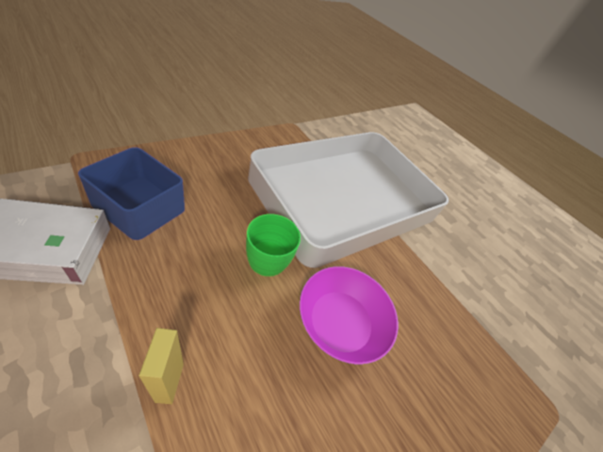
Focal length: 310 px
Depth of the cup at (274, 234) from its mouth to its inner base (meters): 0.054
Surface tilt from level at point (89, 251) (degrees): 90
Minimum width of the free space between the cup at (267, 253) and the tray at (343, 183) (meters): 0.008
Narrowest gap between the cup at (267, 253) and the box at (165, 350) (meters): 0.136
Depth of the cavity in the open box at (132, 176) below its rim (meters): 0.056
